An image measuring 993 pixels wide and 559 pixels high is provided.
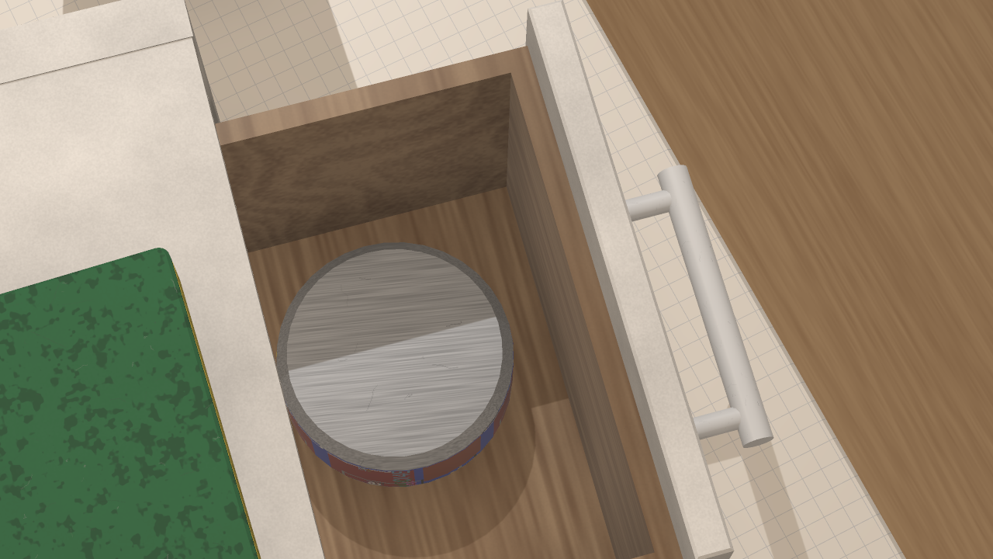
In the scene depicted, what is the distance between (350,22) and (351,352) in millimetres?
163

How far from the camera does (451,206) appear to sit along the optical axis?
848 mm

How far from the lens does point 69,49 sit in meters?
0.696

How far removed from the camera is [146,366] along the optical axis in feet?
2.092

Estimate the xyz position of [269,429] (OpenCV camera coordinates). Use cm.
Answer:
(-6.7, 4.4, 66.0)

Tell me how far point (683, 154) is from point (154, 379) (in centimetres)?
118.2

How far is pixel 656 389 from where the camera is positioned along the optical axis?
26.97 inches

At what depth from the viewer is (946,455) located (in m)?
1.712

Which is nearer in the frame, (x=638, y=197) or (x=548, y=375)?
(x=638, y=197)

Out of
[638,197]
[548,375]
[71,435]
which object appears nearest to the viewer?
[71,435]

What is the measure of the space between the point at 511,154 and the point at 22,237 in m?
0.200

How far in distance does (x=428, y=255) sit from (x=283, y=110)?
93 mm

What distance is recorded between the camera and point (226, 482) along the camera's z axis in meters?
0.627

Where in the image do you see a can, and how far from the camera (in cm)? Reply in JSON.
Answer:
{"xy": [396, 364], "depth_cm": 79.3}

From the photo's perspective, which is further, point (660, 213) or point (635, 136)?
point (635, 136)

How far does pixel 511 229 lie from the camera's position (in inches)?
33.29

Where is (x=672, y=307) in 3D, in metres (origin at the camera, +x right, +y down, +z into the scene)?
(0.068, 0.011, 0.859)

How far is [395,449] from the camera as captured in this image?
0.783 metres
